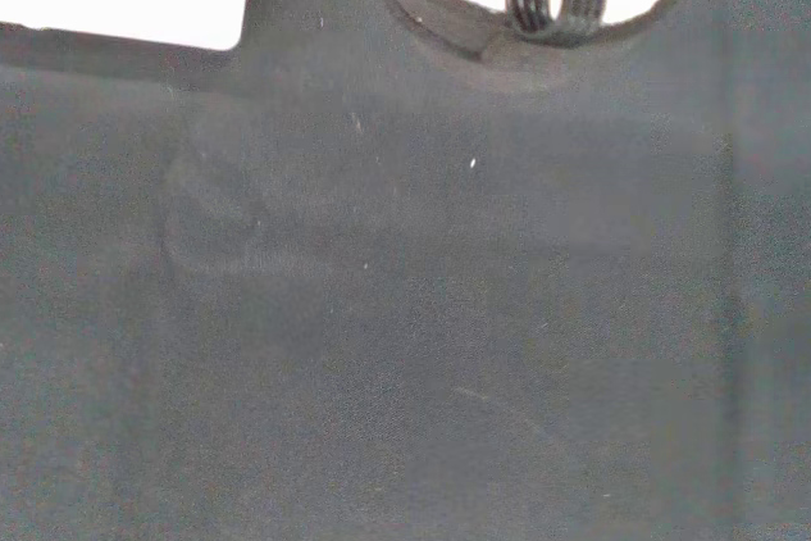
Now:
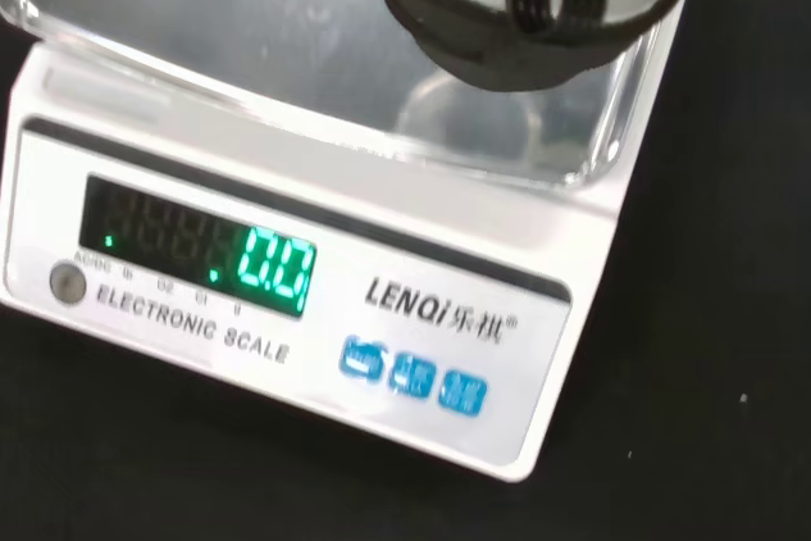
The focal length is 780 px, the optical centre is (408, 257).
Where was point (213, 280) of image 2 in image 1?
out of view
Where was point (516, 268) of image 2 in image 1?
out of view
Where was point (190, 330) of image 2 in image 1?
out of view
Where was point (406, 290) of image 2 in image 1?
out of view
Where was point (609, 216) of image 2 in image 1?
out of view
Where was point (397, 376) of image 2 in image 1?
out of view
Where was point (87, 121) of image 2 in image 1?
out of view
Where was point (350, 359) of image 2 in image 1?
out of view
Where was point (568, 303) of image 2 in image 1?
out of view
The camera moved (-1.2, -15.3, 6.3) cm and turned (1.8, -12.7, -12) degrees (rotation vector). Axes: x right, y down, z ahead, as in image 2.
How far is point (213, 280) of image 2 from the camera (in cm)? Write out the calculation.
Match in image 1: out of view, so can't triangulate
Depth ≈ 24.1 cm
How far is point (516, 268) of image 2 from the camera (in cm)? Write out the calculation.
Match in image 1: out of view, so can't triangulate
Depth ≈ 22.2 cm
